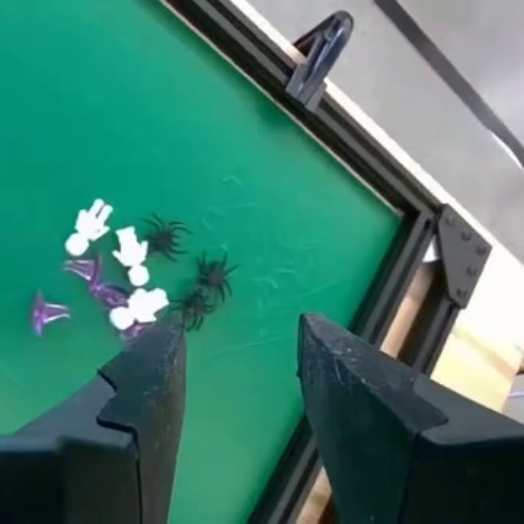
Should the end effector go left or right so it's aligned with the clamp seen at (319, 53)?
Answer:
Right
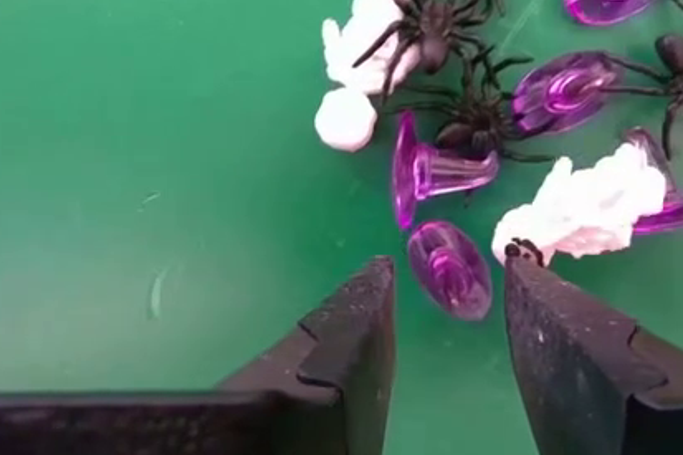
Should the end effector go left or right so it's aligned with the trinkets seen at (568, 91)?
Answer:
Right
